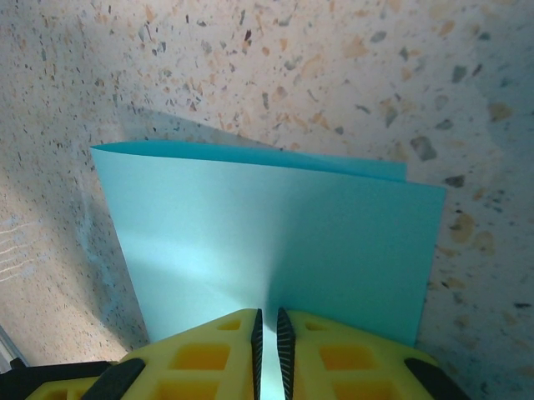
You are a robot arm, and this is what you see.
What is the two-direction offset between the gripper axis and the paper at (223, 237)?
left 0.014 m and up 0.022 m
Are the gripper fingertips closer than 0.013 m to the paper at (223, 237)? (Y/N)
N
